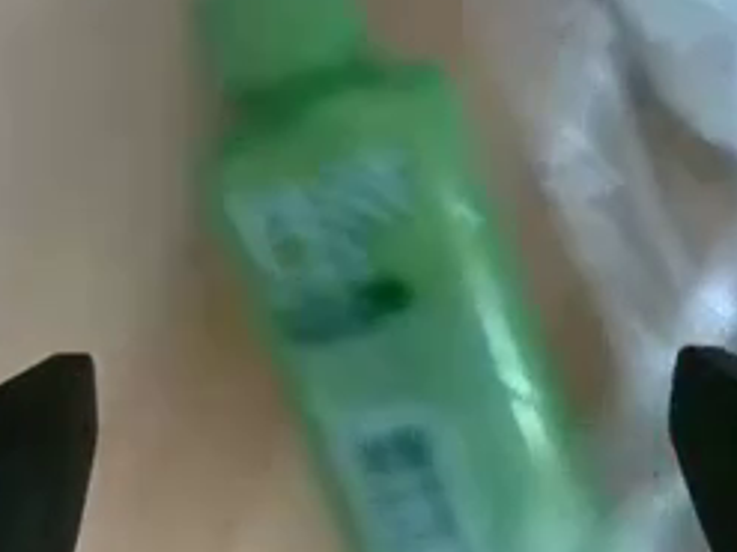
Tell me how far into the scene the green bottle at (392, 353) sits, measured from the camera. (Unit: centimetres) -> About 12.5cm
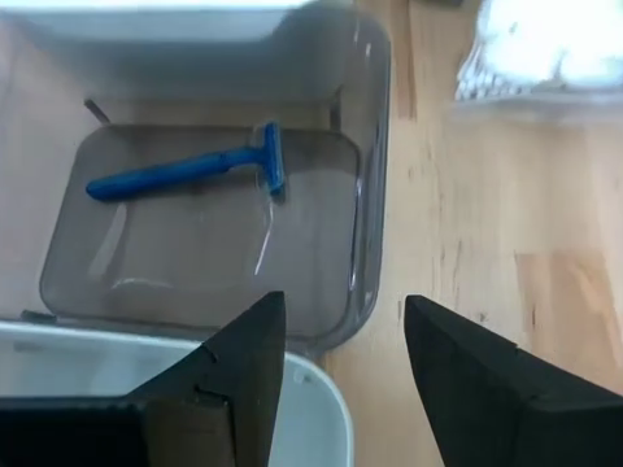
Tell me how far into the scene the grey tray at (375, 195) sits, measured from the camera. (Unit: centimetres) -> About 23.2cm
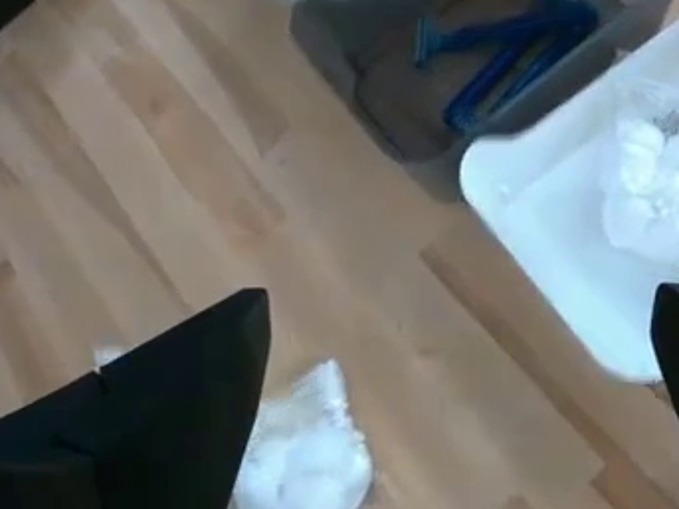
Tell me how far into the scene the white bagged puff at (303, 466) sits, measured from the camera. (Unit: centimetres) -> About 35.3cm
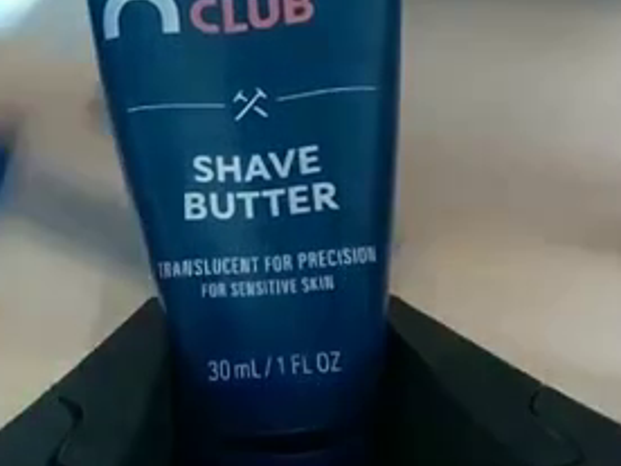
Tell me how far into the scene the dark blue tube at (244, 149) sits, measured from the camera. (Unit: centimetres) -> About 7.4cm
